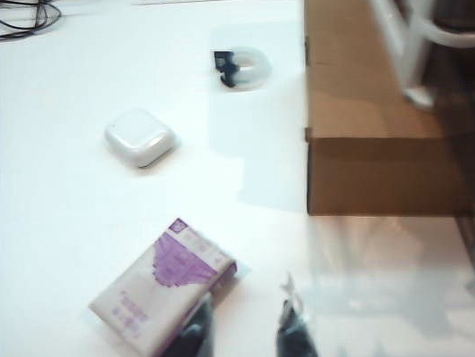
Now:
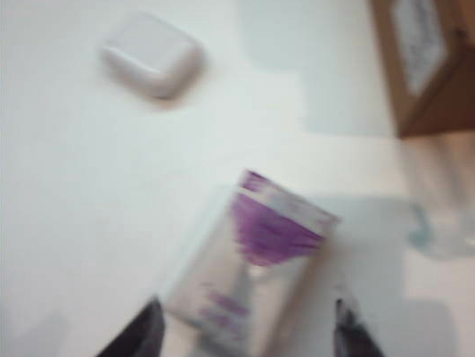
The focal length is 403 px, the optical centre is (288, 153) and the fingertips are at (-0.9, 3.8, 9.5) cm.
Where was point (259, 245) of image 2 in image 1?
[167, 270]
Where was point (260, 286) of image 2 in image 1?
[161, 300]
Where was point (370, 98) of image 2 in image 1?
[293, 182]
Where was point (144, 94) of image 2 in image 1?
[129, 164]
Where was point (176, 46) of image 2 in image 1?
[155, 133]
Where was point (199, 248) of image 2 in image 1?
[125, 267]
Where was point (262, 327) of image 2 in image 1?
[155, 330]
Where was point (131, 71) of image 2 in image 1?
[120, 148]
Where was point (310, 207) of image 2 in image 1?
[216, 250]
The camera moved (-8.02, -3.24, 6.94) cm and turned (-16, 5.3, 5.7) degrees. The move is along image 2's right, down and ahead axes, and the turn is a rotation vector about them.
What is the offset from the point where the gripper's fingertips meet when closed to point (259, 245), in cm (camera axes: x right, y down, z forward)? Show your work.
In image 1: (167, 270)
Lens distortion: small
Corrected for the turn = (167, 270) rotated by (16, -5.3, -5.7) degrees = (138, 169)
Shift in x = 138 - 259 = -121 px
Pixels from centre = 138 - 288 = -150 px
Depth = (focal length * move right - pixels from centre * move ahead) / shift = (403 * (-8.02) - (-150) * 6.94) / (-121) = (-3232.06 - (-1041)) / (-121) = -2191.06 / (-121) = 18.1 cm
Right of the camera = (x - centre x) * depth / focal length = (259 - 288) * 18.1 / 403 = -1.3 cm
Down from the camera = (y - centre y) * depth / focal length = (245 - 153) * 18.1 / 403 = 4.1 cm
From the fingertips = (right, down, depth) - fingertips = (-1.3, 4.1, 18.1) - (-0.9, 3.8, 9.5) = (-0.4, 0.3, 8.6) cm
Is that point where the fingertips would close? no
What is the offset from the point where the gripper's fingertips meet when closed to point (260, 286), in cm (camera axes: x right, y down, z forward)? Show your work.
In image 1: (161, 300)
Lens distortion: small
Corrected for the turn = (161, 300) rotated by (16, -5.3, -5.7) degrees = (138, 197)
Shift in x = 138 - 260 = -122 px
Pixels from centre = 138 - 288 = -150 px
Depth = (focal length * move right - pixels from centre * move ahead) / shift = (403 * (-8.02) - (-150) * 6.94) / (-122) = (-3232.06 - (-1041)) / (-122) = -2191.06 / (-122) = 18.0 cm
Right of the camera = (x - centre x) * depth / focal length = (260 - 288) * 18.0 / 403 = -1.3 cm
Down from the camera = (y - centre y) * depth / focal length = (286 - 153) * 18.0 / 403 = 5.9 cm
From the fingertips = (right, down, depth) - fingertips = (-1.3, 5.9, 18.0) - (-0.9, 3.8, 9.5) = (-0.4, 2.1, 8.5) cm
Is that point where the fingertips would close? no
